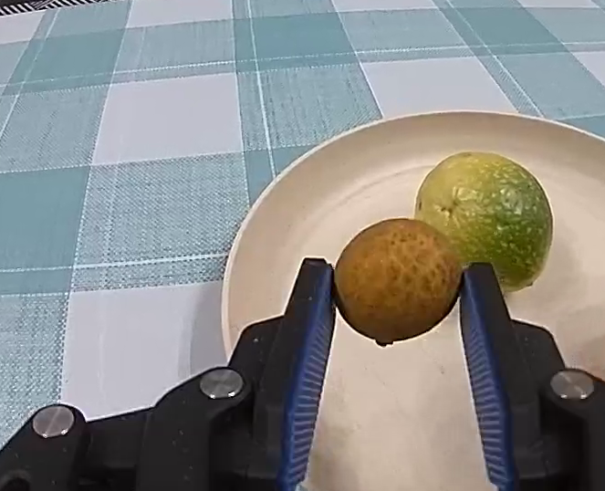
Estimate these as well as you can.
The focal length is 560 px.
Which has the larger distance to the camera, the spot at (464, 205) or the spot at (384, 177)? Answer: The spot at (384, 177), by depth.
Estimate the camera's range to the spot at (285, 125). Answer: Roughly 0.279 m.
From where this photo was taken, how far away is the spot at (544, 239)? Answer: The camera is 0.176 m from the spot at (544, 239).
